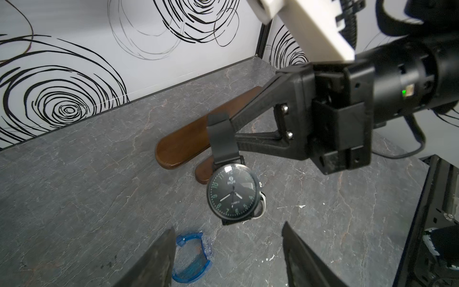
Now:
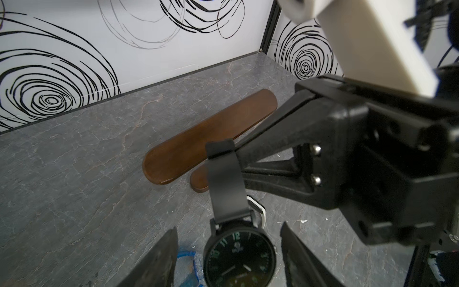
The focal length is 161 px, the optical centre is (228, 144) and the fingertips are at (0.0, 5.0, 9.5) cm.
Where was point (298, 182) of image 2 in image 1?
[278, 142]
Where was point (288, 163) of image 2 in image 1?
[273, 133]
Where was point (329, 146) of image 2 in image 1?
[292, 104]
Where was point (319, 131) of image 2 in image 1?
[284, 93]
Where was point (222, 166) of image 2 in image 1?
[220, 129]
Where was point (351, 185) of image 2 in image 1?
[314, 135]
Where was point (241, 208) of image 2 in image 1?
[232, 152]
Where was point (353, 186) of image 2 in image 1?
[316, 136]
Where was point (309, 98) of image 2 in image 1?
[280, 75]
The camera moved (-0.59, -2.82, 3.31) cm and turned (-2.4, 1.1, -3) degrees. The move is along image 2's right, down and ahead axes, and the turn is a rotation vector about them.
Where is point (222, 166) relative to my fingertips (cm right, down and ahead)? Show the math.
In image 1: (220, 129)
Lens distortion: small
With the camera's turn undone = (220, 129) rotated by (2.4, -1.1, 3) degrees = (218, 122)
Shift in y = 122 - 166 = -44 px
Pixels from centre = 122 - 144 = -22 px
Depth = (focal length * move down - pixels from centre * move ahead) / shift = (161 * (-2.82) - (-22) * 3.31) / (-44) = (-454.02 - (-72.82)) / (-44) = -381.2 / (-44) = 8.7 cm
Right of the camera = (x - centre x) * depth / focal length = (222 - 228) * 8.7 / 161 = -0.3 cm
Down from the camera = (y - centre y) * depth / focal length = (166 - 144) * 8.7 / 161 = 1.2 cm
Offset = (right, down, depth) - fingertips = (-0.3, 1.2, 8.7) - (0.0, 5.0, 9.5) = (-0.3, -3.8, -0.8) cm
Between the fingers? no
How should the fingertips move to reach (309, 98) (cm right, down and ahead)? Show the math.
In image 1: (280, 75)
Lens distortion: small
With the camera's turn undone = (280, 75) rotated by (2.4, -1.1, 3) degrees = (281, 70)
Shift in x = 281 - 309 = -28 px
Pixels from centre = 281 - 228 = 53 px
Depth = (focal length * move right - pixels from centre * move ahead) / shift = (161 * (-0.59) - 53 * 3.31) / (-28) = (-94.99 - 175.43) / (-28) = -270.42 / (-28) = 9.7 cm
Right of the camera ≈ 4.9 cm
Down from the camera ≈ -2.6 cm
Offset = (right, down, depth) - fingertips = (4.9, -2.6, 9.7) - (0.0, 5.0, 9.5) = (4.9, -7.6, 0.2) cm
Between the fingers? no
